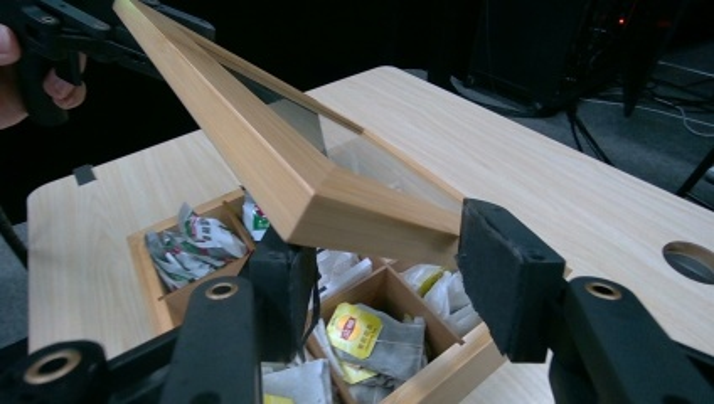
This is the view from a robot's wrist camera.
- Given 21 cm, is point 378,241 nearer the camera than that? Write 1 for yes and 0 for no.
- 1
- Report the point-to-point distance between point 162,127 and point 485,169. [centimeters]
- 101.6 cm
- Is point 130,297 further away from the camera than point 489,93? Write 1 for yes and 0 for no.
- 0
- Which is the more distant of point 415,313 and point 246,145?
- point 415,313
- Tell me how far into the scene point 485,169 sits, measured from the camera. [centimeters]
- 45.0 cm
